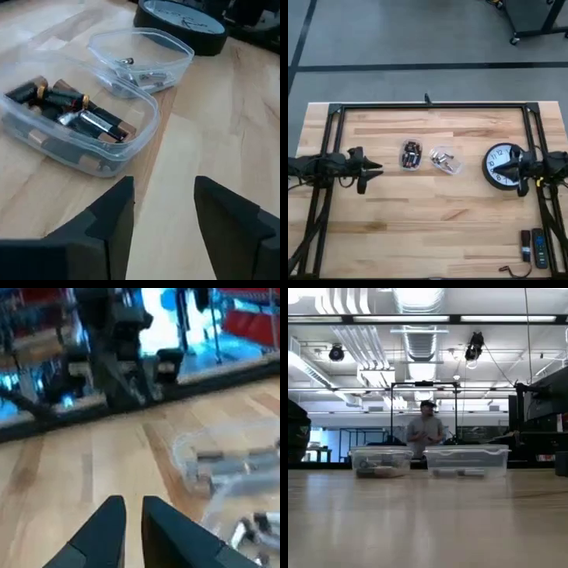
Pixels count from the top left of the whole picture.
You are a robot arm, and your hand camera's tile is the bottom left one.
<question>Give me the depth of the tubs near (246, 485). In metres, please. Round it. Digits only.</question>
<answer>0.43</answer>
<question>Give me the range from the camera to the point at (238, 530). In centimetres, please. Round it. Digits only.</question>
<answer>36</answer>
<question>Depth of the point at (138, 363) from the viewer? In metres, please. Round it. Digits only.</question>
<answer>0.59</answer>
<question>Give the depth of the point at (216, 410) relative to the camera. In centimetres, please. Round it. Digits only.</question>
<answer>67</answer>
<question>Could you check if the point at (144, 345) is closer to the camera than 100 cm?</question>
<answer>yes</answer>
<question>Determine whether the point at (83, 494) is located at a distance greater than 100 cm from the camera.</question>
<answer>no</answer>
